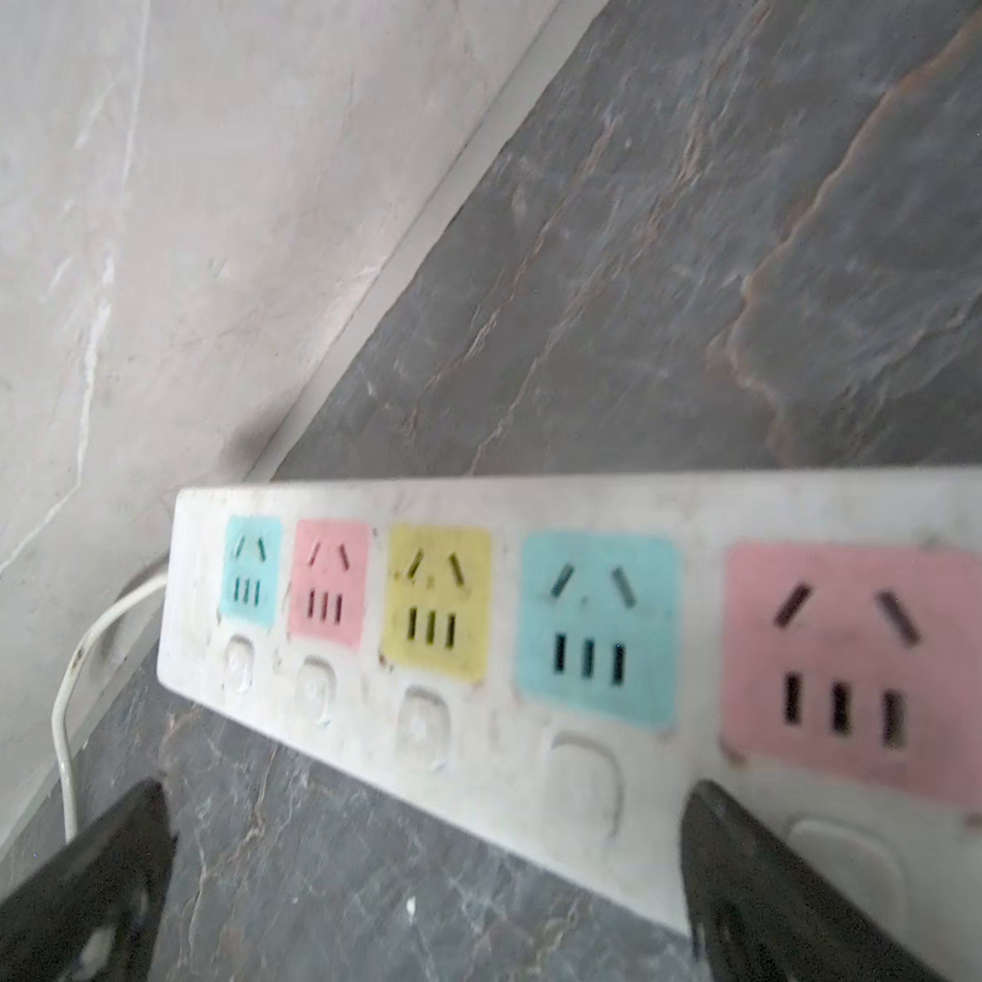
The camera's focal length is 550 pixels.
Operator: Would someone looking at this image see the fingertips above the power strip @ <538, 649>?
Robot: No.
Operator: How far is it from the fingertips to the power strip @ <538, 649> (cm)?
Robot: 4.0 cm.
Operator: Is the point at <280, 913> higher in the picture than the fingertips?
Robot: No.
